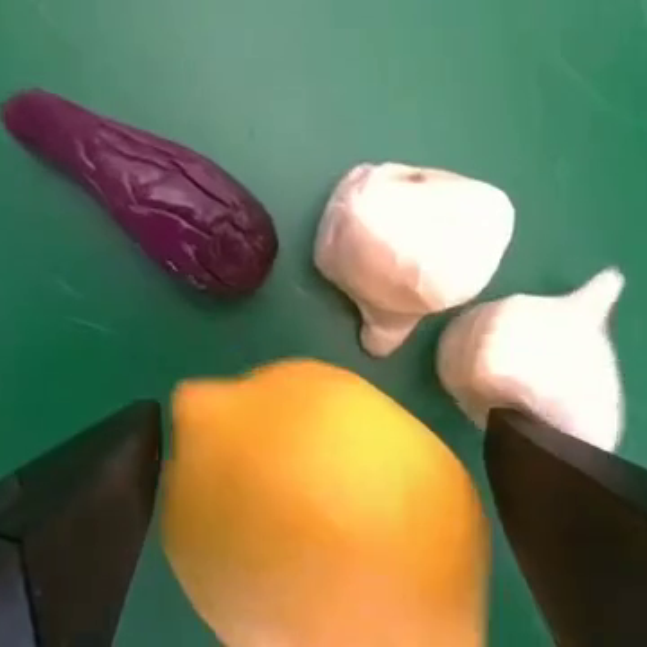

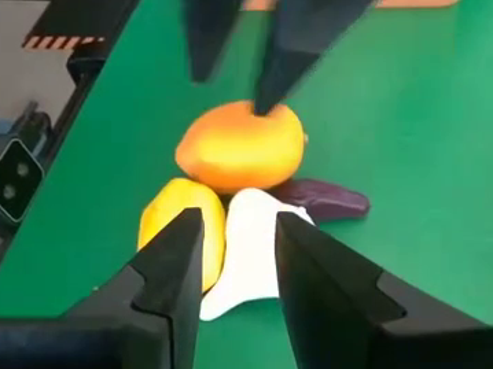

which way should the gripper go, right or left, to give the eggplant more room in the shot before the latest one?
right

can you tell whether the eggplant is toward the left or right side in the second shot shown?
right

